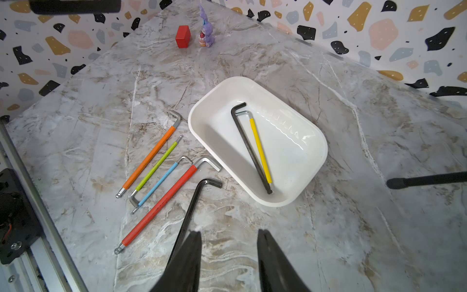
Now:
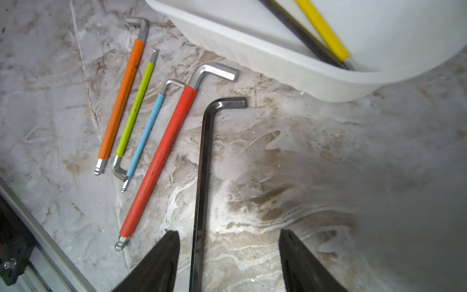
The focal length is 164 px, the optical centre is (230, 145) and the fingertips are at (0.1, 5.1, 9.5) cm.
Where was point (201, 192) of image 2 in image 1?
[183, 228]
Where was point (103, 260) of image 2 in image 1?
[98, 259]
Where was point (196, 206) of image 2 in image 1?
[178, 236]
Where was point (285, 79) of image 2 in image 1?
[241, 184]
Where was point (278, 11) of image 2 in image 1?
[249, 147]
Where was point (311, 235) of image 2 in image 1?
[235, 269]
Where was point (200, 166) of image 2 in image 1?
[188, 213]
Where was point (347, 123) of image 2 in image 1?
[265, 213]
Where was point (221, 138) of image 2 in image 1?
[203, 200]
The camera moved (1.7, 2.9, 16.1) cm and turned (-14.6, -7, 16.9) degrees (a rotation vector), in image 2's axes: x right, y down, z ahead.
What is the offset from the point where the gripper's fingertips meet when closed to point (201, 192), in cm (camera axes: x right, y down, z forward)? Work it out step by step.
Match in image 1: (183, 228)
Lens distortion: small, but non-square pixels can throw off triangulation
Depth ≈ 17.2 cm
Right of the camera ≈ -3.0 cm
Down from the camera ≈ 4.6 cm
Offset = (right, down, depth) - fingertips = (-3.0, 4.6, 17.2) - (0.1, 5.1, 9.5) = (-3.1, -0.5, 7.7) cm
Would closing now pinch that exact spot? no
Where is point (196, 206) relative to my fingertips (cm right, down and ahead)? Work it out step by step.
Match in image 1: (178, 236)
Lens distortion: small, but non-square pixels can throw off triangulation
Depth ≈ 17.3 cm
Right of the camera ≈ -3.5 cm
Down from the camera ≈ 6.0 cm
Offset = (right, down, depth) - fingertips = (-3.5, 6.0, 17.3) - (0.1, 5.1, 9.5) = (-3.6, 0.9, 7.8) cm
Would closing now pinch that exact spot? no
